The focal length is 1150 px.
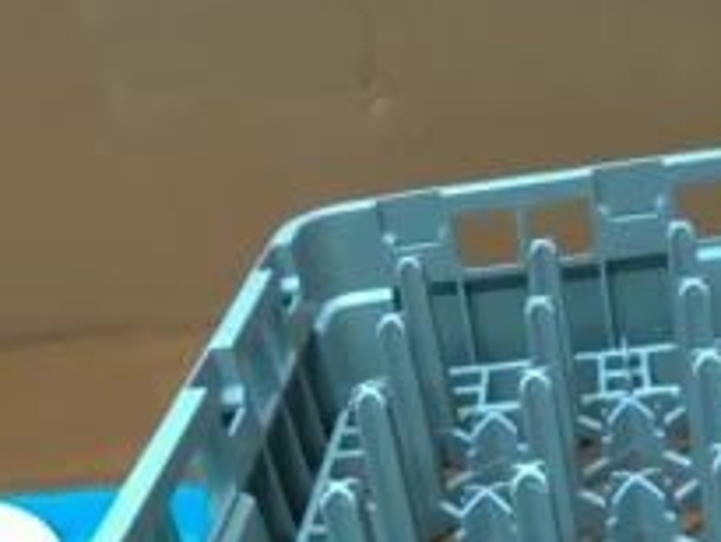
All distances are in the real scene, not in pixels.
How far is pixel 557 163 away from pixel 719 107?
0.286ft

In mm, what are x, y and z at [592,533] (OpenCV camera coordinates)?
(87, 97, 415)

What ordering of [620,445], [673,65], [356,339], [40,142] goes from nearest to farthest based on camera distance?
1. [620,445]
2. [356,339]
3. [673,65]
4. [40,142]

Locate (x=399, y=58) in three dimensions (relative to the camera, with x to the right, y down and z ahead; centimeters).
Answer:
(2.1, -11.0, 59.9)

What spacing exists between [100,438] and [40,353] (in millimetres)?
146

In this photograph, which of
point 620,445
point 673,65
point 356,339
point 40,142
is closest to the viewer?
point 620,445

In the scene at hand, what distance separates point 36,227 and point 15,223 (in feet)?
0.046

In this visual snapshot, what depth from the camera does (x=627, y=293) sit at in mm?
492

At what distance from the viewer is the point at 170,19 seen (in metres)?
0.620

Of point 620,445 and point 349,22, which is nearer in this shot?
point 620,445

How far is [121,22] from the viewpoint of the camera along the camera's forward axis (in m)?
0.626

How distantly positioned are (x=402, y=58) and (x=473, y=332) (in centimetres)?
16.6

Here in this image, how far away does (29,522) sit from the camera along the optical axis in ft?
1.528

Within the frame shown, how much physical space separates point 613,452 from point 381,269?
5.20 inches

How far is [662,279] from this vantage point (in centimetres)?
48.8

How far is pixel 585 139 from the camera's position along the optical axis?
59.5 cm

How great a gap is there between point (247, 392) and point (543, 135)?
263 mm

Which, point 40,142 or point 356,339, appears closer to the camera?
point 356,339

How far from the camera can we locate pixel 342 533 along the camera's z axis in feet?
1.061

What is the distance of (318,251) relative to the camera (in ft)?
1.642

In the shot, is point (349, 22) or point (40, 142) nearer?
point (349, 22)

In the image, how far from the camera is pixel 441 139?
61.3cm

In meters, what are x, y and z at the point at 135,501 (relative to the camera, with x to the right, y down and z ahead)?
(-0.061, 0.063, 0.311)
